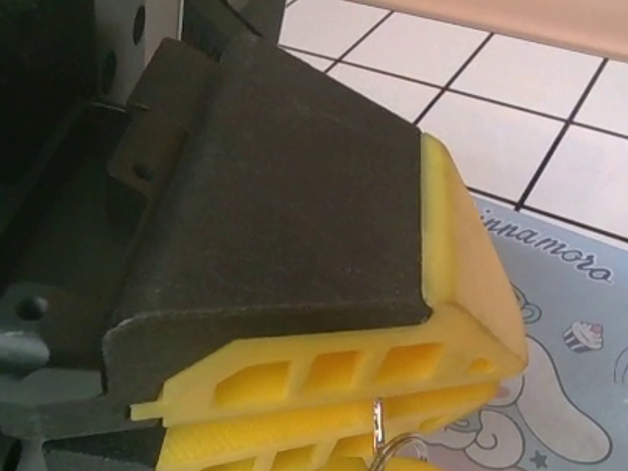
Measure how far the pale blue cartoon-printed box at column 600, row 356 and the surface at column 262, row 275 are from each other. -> It's about 18.9 cm.
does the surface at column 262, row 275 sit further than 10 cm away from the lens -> nope
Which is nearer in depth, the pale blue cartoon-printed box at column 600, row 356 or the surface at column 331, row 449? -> The surface at column 331, row 449 is closer.
